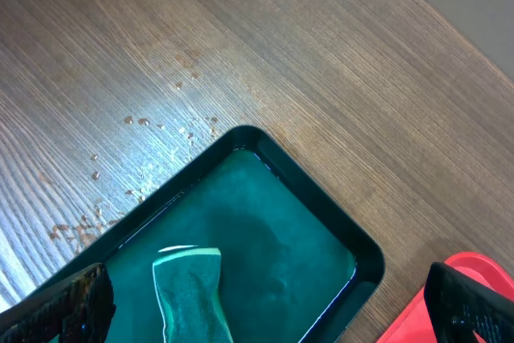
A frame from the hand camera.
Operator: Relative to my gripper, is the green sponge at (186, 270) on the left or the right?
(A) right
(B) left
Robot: (B) left
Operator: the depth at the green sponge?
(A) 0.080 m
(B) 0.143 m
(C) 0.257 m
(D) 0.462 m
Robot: (C) 0.257 m
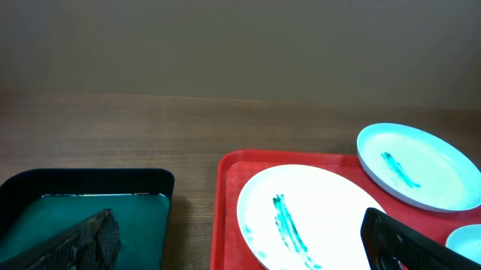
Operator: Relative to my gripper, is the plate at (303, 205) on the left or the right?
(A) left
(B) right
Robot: (B) right
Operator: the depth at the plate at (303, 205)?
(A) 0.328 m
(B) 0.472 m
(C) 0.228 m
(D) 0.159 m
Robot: (A) 0.328 m
